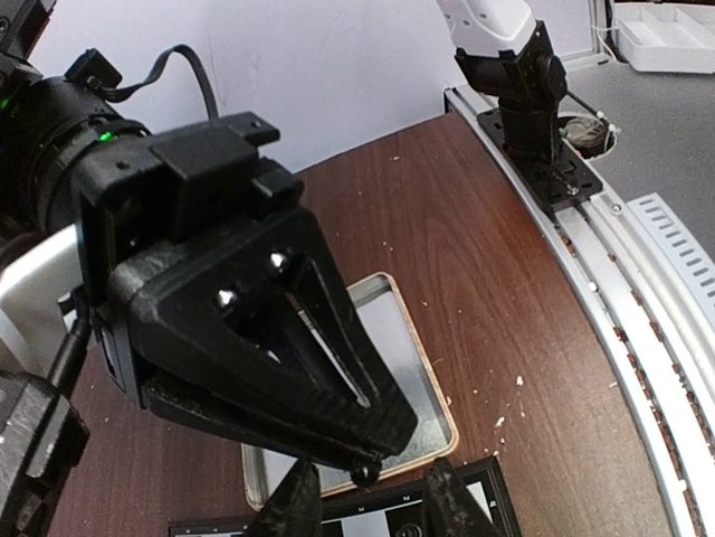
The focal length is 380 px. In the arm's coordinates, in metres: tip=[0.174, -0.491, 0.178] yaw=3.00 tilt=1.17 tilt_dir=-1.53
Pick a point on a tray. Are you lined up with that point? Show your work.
Tray: pixel (375, 297)
Going straight down, the gripper lands at: (372, 474)
Offset right in the picture ≈ -0.060 m
Offset up in the picture ≈ 0.189 m
Picture right, in the arm's axes = (cos(yaw), sin(yaw)) = (cos(3.00), sin(3.00)) = (-0.990, 0.141)
Picture up, in the arm's axes = (-sin(yaw), cos(yaw)) = (-0.141, -0.990)
Move = offset right × picture right + offset up × picture up = -0.060 × (-0.990, 0.141) + 0.189 × (-0.141, -0.990) = (0.033, -0.196) m
New position = tip + move = (0.174, -0.491) + (0.033, -0.196) = (0.207, -0.687) m
Distance to move = √(0.033² + (-0.196)²) = 0.199 m
Lined up (within 0.02 m)? 0.199 ≥ 0.02, so no
